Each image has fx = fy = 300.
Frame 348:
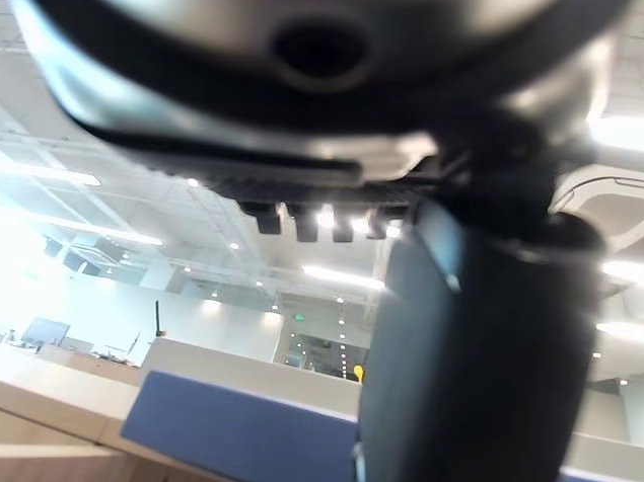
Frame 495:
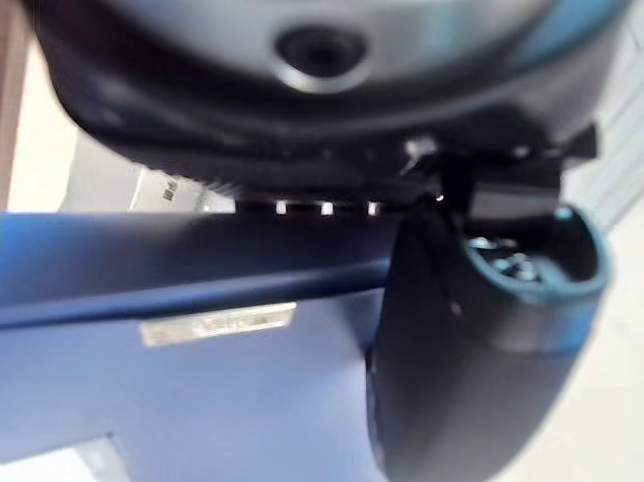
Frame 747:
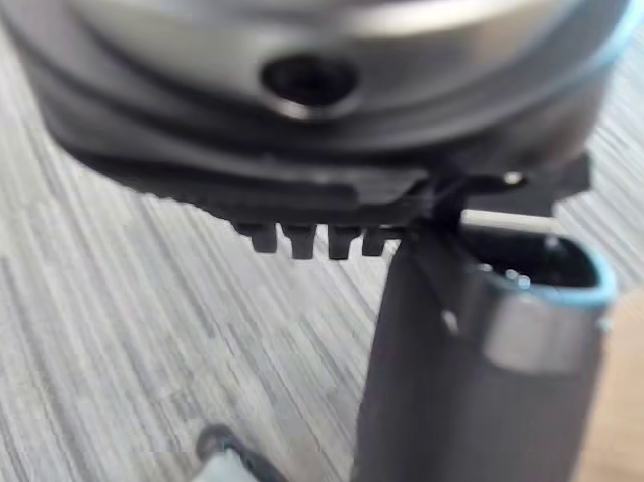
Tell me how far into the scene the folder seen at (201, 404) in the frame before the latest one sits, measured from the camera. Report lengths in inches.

3.3 inches

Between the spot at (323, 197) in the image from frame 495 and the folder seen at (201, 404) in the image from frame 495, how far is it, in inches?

2.7 inches

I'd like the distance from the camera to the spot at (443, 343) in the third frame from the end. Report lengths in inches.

1.8 inches

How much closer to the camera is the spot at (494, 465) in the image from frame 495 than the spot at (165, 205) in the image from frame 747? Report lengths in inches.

23.1 inches

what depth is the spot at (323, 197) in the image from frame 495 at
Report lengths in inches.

2.9 inches

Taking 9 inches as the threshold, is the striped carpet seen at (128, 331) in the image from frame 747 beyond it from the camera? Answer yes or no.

yes

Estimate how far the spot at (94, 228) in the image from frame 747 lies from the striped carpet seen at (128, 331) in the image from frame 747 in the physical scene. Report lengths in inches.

8.6 inches

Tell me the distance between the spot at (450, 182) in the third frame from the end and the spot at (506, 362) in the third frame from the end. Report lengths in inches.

1.2 inches

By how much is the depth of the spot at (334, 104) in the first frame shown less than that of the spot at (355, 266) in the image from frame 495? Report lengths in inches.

1.4 inches

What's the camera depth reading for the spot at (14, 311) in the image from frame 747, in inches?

20.6 inches

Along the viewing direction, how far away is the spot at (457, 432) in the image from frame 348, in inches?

1.7 inches

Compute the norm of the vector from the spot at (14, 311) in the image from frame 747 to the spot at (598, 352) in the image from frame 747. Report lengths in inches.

29.6 inches

